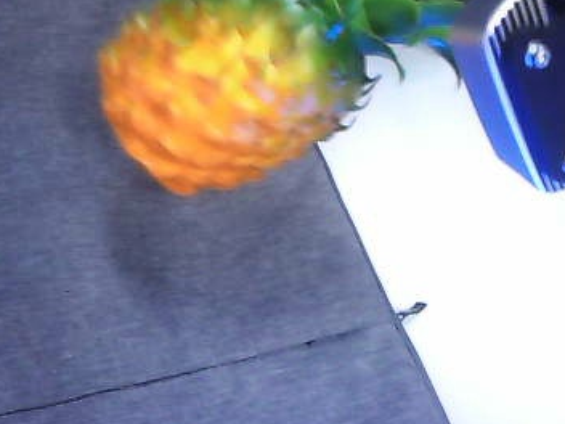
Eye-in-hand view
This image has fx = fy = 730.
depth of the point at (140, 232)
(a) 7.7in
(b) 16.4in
b
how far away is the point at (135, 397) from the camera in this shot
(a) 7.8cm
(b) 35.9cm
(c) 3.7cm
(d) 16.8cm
b
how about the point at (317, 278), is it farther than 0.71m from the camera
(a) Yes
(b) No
b
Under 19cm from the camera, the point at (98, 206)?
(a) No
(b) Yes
a
